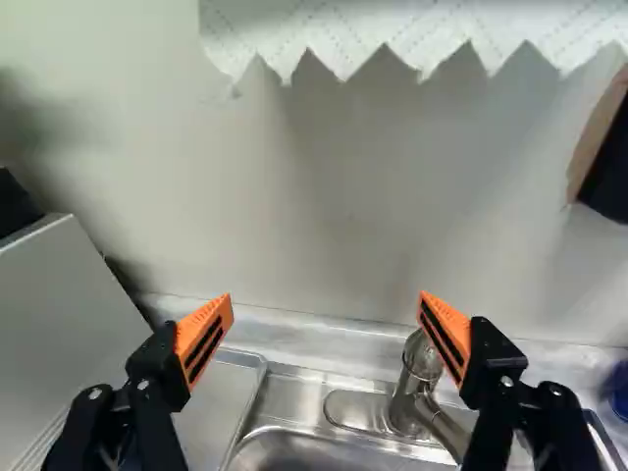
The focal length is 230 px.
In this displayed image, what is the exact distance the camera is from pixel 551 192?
256 mm

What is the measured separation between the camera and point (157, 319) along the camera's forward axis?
1.620 ft

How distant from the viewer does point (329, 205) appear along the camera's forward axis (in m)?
0.314

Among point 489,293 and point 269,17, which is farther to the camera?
point 489,293

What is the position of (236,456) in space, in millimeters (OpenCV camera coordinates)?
(-130, 322, 349)

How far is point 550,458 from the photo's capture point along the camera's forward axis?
8.2 centimetres

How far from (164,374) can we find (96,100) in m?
0.377

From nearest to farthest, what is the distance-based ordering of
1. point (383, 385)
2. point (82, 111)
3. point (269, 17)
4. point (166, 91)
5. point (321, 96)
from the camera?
point (269, 17)
point (321, 96)
point (166, 91)
point (82, 111)
point (383, 385)

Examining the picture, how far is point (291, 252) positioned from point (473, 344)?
28.8 centimetres

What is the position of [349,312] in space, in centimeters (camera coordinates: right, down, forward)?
(4.9, 12.3, 42.3)

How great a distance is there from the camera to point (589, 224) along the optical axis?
0.267 meters

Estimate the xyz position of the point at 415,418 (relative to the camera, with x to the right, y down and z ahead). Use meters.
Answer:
(0.113, 0.213, 0.283)

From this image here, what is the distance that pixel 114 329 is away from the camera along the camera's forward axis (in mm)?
380

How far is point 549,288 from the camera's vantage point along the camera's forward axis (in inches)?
12.71

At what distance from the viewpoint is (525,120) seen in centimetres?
22.5

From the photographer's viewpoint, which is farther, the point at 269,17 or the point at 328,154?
the point at 328,154

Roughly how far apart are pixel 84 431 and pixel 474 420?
1.579ft

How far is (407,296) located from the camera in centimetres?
37.7

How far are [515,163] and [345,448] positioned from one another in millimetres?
450

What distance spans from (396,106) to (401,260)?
0.198 meters

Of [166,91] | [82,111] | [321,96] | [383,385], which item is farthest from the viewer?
[383,385]

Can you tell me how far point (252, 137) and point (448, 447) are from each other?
38.2 cm

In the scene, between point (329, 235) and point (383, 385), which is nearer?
point (329, 235)
